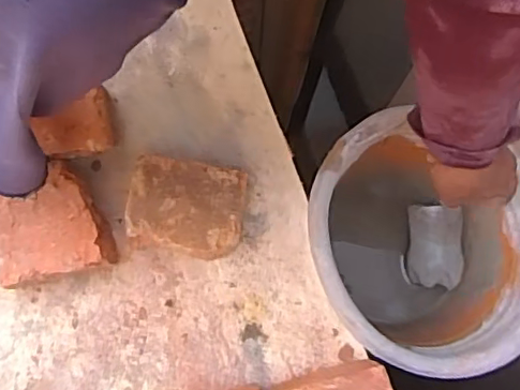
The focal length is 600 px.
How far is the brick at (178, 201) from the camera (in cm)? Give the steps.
Endpoints: (127, 194), (245, 219)
Real size ≈ 10.9 cm
Size in pixels = √((245 - 127)² + (219 - 194)²) = 121 px
Depth = focal length × real size / size in pixels = 600 × 10.9 / 121 = 54.0 cm
